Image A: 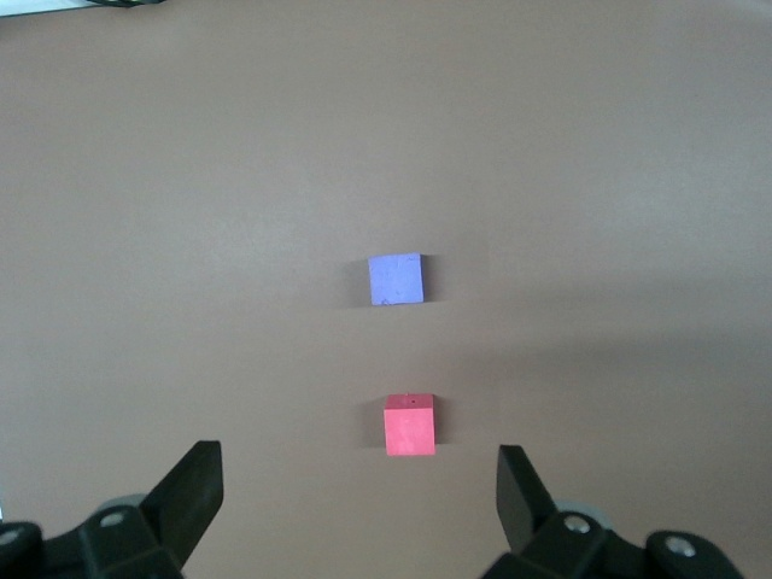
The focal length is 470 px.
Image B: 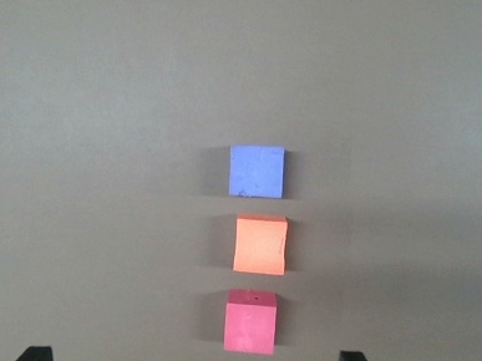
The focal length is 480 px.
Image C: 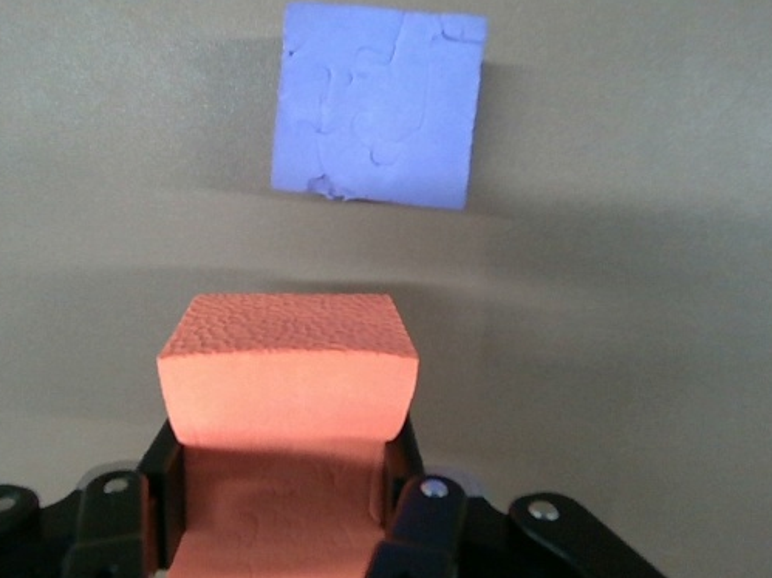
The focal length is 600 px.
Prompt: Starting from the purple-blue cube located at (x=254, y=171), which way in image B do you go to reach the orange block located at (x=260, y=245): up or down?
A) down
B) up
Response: A

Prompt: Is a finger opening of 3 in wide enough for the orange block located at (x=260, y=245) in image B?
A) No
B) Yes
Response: B

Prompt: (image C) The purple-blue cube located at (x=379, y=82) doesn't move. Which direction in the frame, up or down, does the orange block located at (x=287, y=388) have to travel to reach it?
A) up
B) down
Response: A

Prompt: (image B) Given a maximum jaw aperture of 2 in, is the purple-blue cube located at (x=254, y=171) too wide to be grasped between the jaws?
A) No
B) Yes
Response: B

